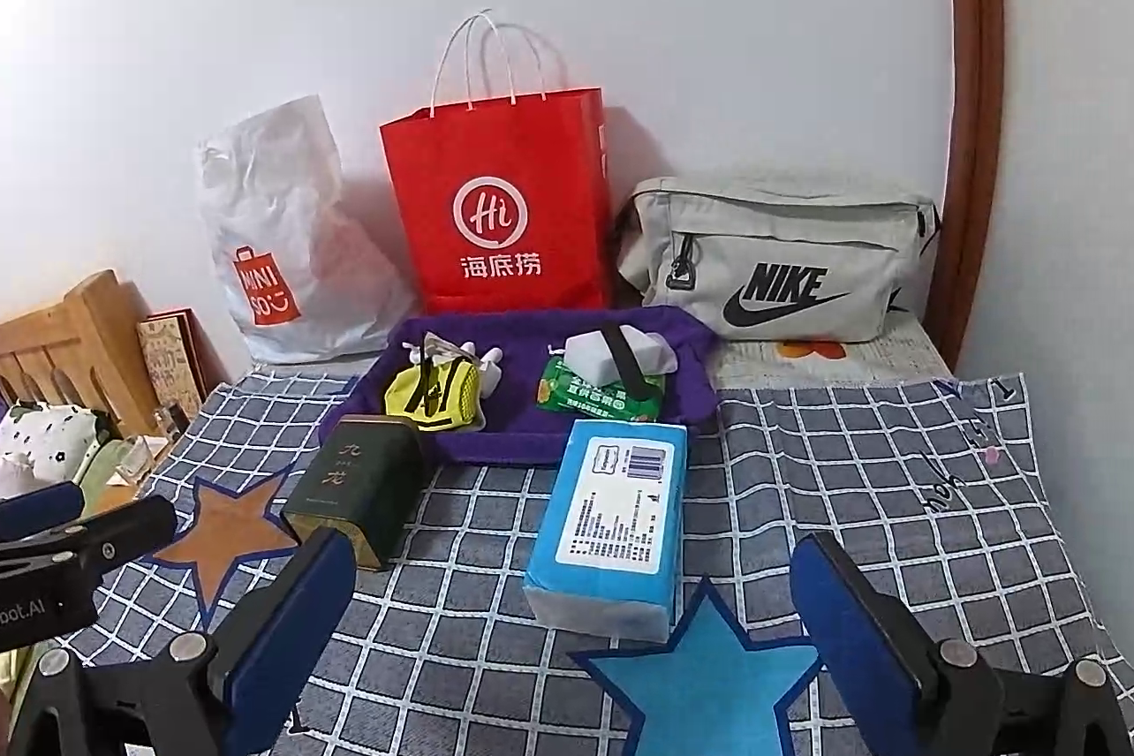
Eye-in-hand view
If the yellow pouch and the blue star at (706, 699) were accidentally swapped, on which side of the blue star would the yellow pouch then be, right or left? right
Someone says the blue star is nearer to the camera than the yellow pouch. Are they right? yes
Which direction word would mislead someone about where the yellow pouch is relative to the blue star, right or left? right
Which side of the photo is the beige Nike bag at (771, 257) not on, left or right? left
